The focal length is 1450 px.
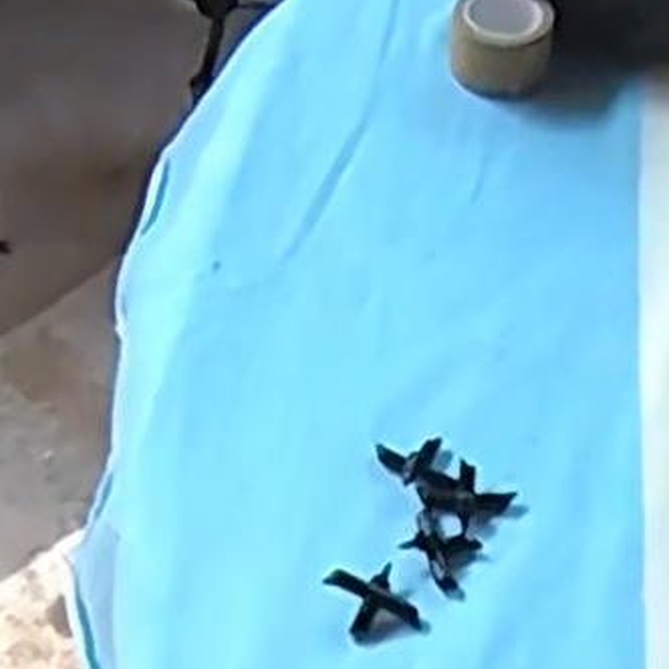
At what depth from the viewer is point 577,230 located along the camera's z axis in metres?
0.496

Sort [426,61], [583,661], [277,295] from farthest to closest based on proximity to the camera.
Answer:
[426,61] > [277,295] > [583,661]

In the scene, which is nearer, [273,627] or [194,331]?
[273,627]

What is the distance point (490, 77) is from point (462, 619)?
0.227 meters

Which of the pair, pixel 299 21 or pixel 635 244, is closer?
pixel 635 244

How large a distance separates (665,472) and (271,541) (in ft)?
0.384

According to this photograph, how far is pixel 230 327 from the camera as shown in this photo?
1.545 ft

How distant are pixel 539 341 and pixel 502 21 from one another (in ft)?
0.458

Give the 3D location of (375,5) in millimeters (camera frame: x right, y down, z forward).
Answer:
(17, -131, 582)

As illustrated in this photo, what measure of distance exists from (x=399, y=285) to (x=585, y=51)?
12.6 centimetres

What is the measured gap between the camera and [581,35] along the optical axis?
0.532 m

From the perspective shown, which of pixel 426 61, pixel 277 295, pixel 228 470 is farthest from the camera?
pixel 426 61

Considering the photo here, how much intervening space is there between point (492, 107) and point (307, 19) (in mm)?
90

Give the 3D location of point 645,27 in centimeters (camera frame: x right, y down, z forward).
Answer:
(11.5, -11.3, 52.7)

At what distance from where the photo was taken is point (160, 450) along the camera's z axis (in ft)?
1.448

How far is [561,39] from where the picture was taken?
0.533 m

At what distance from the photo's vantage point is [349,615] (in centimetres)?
39.4

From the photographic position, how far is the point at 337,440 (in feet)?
1.442

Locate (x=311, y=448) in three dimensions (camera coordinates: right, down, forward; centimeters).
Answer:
(-0.7, 3.4, 43.8)

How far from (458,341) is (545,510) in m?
0.070

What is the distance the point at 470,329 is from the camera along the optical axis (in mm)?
465

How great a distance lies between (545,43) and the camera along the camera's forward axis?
1.752ft

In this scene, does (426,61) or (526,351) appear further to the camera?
(426,61)
